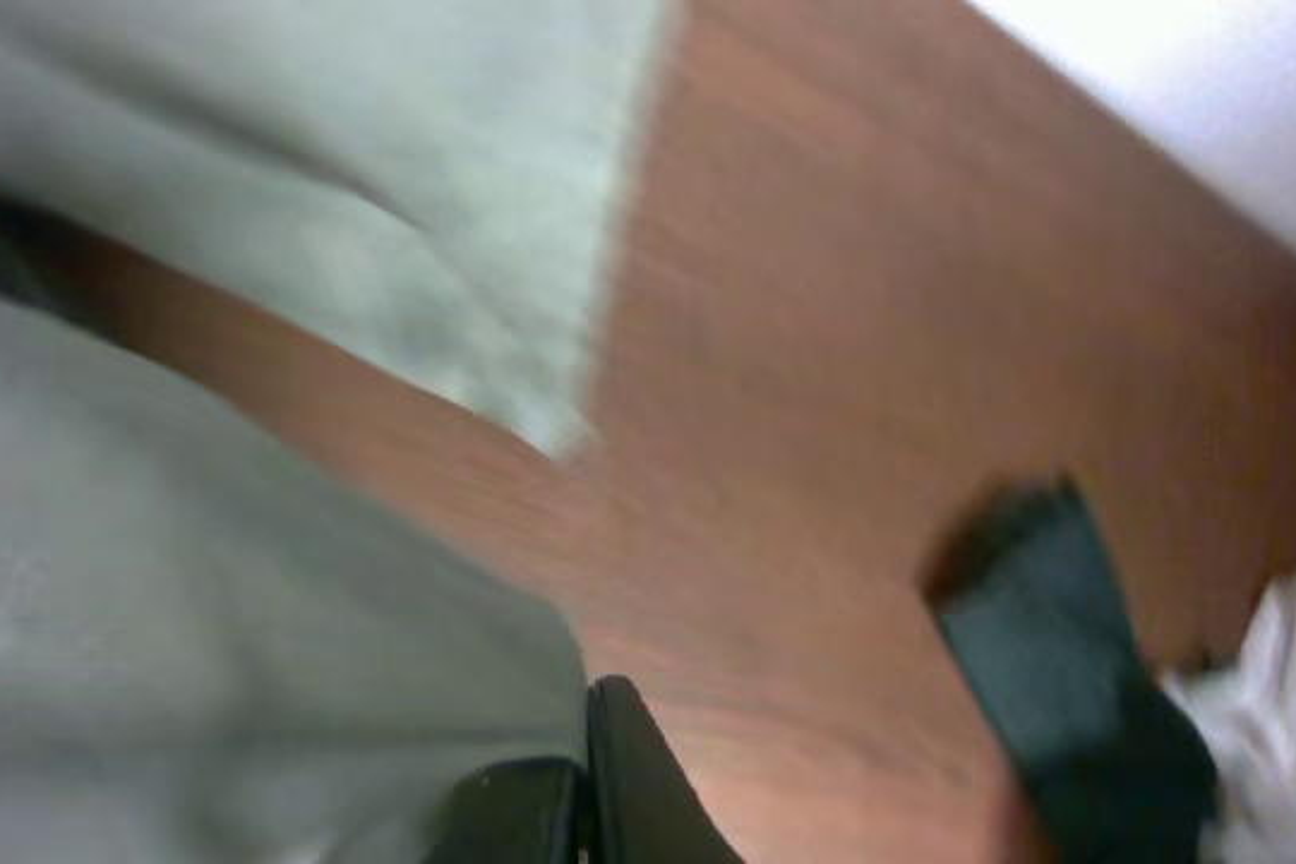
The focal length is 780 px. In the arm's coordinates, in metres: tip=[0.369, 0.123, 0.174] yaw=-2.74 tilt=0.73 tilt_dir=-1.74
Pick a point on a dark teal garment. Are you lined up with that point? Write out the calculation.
Dark teal garment: pixel (1102, 742)
Where the gripper would land if it went straight down: (342, 618)
Error right in the image: about 0.362 m
Error up in the image: about -0.068 m
Image right, in the arm's axes = (cos(yaw), sin(yaw)) = (cos(-2.74), sin(-2.74)) = (-0.920, -0.391)
Image up, in the arm's axes = (-sin(yaw), cos(yaw)) = (0.391, -0.920)
Move = error right * image right + error up * image up = 0.362 * (-0.920, -0.391) + (-0.068) * (0.391, -0.920) = (-0.360, -0.079) m
New position = tip + move = (0.369, 0.123) + (-0.360, -0.079) = (0.009, 0.044) m
Length of the move = sqrt((-0.360)^2 + (-0.079)^2) = 0.369 m
Lined up (within 0.02 m)? 0.369 >= 0.02, so no
